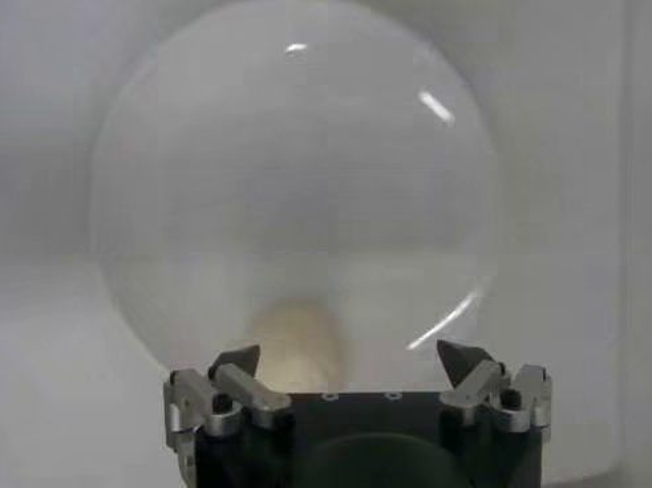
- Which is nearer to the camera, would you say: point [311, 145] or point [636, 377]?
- Going with point [311, 145].
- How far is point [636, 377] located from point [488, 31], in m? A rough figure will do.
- ~0.35 m
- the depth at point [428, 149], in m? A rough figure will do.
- About 0.36 m from the camera.
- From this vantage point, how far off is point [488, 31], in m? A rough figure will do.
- Depth: 0.38 m.
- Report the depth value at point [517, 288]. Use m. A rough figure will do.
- Approximately 0.39 m.
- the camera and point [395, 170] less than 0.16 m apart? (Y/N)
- N
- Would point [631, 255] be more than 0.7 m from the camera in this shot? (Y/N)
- N
